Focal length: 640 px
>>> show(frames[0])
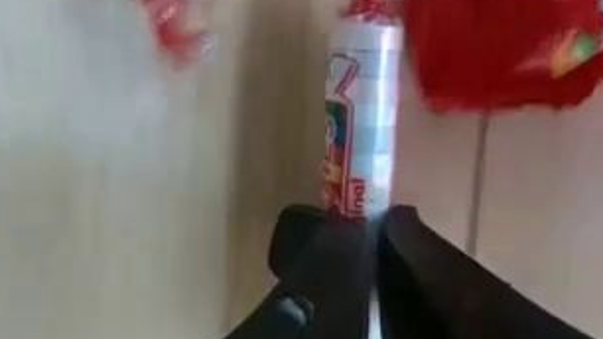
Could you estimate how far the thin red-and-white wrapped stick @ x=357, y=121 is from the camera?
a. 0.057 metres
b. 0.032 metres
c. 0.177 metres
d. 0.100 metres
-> d. 0.100 metres
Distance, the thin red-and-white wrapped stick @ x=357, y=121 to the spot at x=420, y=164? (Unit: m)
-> 0.021 metres
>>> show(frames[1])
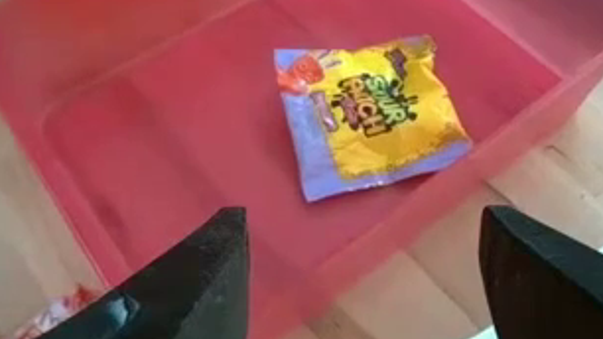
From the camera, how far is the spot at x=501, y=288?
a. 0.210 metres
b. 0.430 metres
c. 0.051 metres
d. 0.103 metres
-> d. 0.103 metres
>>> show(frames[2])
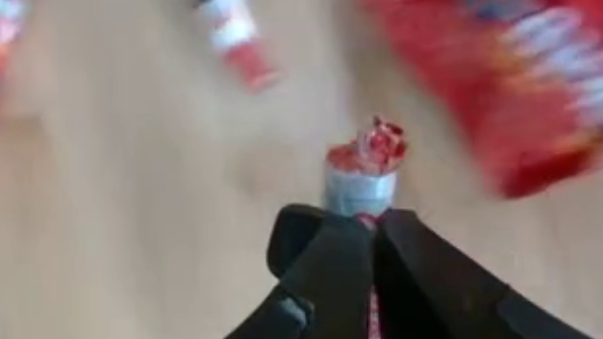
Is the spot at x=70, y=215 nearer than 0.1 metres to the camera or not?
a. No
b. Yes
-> a. No
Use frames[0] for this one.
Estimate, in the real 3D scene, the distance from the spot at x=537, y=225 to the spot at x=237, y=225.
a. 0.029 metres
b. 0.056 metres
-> b. 0.056 metres
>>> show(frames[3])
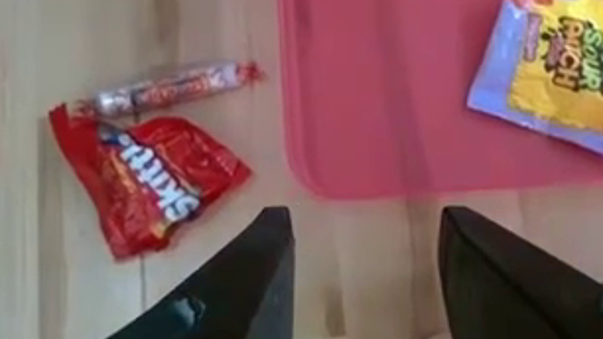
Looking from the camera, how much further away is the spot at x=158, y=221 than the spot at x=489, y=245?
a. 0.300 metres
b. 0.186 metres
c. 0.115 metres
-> b. 0.186 metres
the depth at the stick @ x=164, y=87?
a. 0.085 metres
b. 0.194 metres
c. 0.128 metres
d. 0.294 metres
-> d. 0.294 metres
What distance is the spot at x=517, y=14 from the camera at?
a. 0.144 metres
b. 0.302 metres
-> b. 0.302 metres
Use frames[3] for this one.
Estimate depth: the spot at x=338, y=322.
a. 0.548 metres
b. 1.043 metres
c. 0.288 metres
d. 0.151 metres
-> c. 0.288 metres
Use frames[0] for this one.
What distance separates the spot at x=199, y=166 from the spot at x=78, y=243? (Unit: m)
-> 0.025 metres
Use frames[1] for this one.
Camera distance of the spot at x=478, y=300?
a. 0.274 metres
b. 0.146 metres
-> a. 0.274 metres
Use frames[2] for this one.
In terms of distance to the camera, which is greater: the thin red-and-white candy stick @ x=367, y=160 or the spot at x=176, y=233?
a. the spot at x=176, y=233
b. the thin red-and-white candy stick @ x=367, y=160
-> a. the spot at x=176, y=233
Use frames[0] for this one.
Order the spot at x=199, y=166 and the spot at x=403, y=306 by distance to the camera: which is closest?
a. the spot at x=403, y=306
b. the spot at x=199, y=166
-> a. the spot at x=403, y=306
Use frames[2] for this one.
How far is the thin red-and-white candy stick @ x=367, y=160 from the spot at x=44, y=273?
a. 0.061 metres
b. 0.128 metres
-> b. 0.128 metres
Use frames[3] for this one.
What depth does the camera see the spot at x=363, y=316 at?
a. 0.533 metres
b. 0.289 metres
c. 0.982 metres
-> b. 0.289 metres
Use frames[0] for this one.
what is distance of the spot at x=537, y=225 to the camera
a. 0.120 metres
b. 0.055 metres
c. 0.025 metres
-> a. 0.120 metres
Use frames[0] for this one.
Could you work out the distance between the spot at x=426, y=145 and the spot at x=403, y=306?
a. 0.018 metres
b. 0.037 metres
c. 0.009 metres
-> b. 0.037 metres
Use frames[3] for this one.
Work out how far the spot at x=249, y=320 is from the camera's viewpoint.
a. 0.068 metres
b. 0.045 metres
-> a. 0.068 metres
